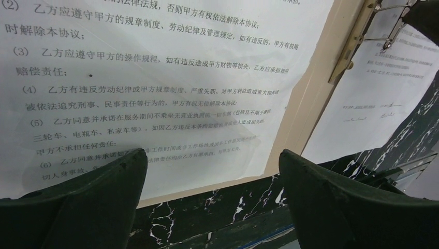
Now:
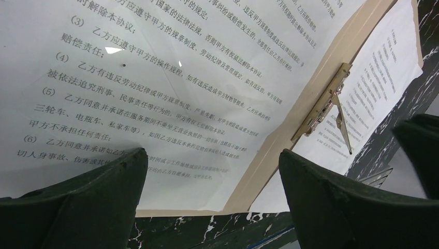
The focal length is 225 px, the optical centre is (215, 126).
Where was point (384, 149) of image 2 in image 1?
[428, 132]
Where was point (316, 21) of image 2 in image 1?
out of view
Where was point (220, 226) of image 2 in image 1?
[249, 208]
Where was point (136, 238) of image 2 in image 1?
[169, 216]
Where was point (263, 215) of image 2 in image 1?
hidden
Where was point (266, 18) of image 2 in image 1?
out of view
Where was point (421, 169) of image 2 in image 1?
moved
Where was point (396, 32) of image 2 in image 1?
out of view
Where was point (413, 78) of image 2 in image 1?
out of view
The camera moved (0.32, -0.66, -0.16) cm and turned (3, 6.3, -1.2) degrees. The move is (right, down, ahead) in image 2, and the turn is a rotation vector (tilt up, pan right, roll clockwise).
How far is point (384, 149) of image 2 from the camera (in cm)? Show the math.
Same point in image 1: (428, 132)
Lens distortion: small
Corrected for the turn = (428, 132) rotated by (-3, -6.3, 1.2) degrees = (386, 147)
Shift in x = 386 − 384 = 2 px, too small to triangulate
Depth ≈ 50.6 cm
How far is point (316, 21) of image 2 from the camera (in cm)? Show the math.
Same point in image 1: out of view, so can't triangulate
Depth ≈ 17.2 cm
